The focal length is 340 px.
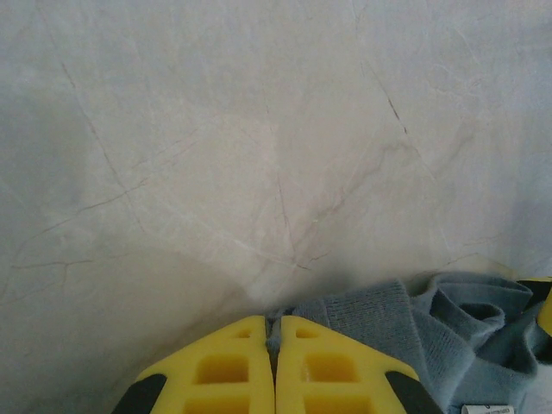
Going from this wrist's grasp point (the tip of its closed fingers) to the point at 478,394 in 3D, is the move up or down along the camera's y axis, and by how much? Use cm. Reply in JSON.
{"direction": "down", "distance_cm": 5.4}

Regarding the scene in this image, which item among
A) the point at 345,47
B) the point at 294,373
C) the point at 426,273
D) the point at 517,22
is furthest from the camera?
the point at 517,22

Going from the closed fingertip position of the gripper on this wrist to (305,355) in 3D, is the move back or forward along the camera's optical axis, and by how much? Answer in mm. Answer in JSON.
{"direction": "back", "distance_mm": 23}

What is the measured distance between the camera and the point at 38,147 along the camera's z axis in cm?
6.0

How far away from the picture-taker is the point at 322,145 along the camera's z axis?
0.103 m

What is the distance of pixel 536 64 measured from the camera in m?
0.207

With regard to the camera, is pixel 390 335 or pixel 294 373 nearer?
pixel 294 373

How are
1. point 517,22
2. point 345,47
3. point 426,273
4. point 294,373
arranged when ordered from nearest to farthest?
point 294,373 < point 345,47 < point 426,273 < point 517,22

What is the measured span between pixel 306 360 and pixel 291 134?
58mm

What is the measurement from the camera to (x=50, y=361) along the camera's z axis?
6.6 cm

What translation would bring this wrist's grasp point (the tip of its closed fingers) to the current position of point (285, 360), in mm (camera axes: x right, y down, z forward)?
(2, -5, -25)

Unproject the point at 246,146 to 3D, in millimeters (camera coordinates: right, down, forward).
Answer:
(-6, -16, 87)

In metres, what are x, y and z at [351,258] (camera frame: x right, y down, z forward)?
(0.028, 0.018, 0.119)

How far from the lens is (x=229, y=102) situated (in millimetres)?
83

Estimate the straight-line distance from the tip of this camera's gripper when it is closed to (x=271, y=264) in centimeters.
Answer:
2.0

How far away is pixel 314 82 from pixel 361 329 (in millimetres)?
77

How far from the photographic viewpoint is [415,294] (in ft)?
0.491

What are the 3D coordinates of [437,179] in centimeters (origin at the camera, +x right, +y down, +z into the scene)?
(7.4, -1.3, 14.9)

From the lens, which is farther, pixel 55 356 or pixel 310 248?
pixel 310 248

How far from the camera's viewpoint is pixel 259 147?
3.52 inches

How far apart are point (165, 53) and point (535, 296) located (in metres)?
0.255

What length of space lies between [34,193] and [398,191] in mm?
117

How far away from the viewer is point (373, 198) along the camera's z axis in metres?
0.122

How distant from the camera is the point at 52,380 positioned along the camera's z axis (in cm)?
6.6

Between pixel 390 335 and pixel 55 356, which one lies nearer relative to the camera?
pixel 55 356

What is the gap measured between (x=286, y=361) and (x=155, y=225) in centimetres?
4.0

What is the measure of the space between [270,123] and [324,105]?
0.022m
